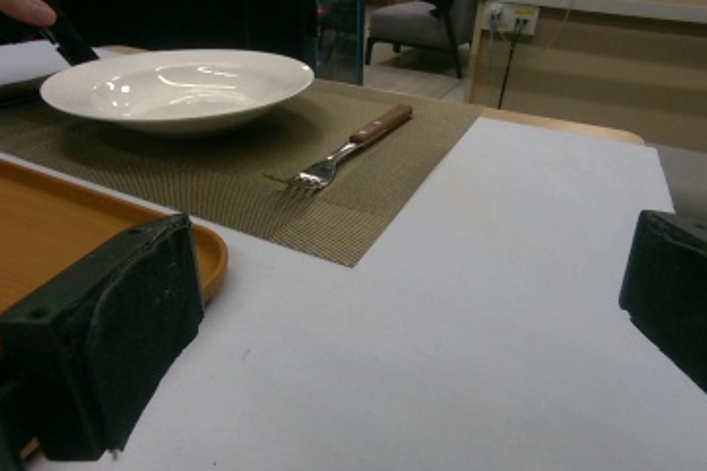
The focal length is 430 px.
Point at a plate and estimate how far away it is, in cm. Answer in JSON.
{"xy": [175, 89], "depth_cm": 41.5}
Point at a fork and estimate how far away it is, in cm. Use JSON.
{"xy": [344, 150], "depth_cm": 32.7}
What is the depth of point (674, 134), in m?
1.339
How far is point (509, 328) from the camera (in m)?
0.187
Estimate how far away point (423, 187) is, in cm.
29.3
